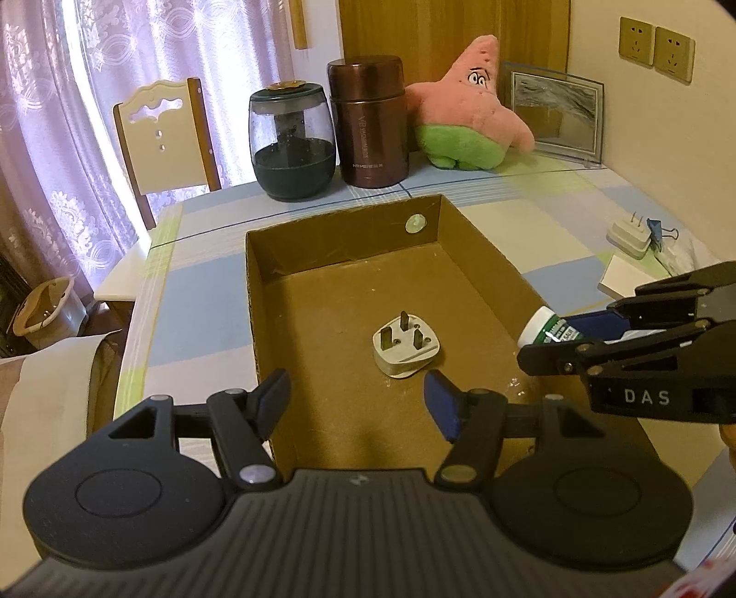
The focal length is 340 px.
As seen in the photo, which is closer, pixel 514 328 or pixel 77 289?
pixel 514 328

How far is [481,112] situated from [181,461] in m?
0.523

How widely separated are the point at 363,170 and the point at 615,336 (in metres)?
0.407

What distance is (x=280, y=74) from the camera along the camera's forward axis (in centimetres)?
110.5

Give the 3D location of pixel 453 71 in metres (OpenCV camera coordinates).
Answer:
(0.154, -0.355, 0.456)

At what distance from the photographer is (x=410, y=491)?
0.055 metres

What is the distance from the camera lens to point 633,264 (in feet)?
1.093

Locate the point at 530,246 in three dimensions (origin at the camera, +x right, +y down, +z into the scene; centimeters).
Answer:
(20.5, -5.4, 37.2)

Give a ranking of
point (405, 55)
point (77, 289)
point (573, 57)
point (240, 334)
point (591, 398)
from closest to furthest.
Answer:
point (591, 398)
point (240, 334)
point (405, 55)
point (573, 57)
point (77, 289)

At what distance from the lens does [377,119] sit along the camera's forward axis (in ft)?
1.409

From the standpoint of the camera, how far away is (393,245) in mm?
373

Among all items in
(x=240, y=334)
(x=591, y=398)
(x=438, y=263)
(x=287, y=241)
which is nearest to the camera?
(x=591, y=398)

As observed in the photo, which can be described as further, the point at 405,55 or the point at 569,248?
the point at 405,55

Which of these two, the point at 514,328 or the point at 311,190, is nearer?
the point at 514,328

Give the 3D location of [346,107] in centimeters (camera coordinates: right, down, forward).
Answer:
(-1.7, -25.1, 41.9)

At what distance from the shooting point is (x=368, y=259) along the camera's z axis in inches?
14.57

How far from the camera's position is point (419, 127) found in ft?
1.591

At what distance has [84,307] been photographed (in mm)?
1313

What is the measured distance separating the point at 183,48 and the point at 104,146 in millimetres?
487

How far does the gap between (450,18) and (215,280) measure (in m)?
0.546

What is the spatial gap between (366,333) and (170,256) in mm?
289

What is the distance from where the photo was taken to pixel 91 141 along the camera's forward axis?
952mm

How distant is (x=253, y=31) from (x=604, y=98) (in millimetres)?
1135
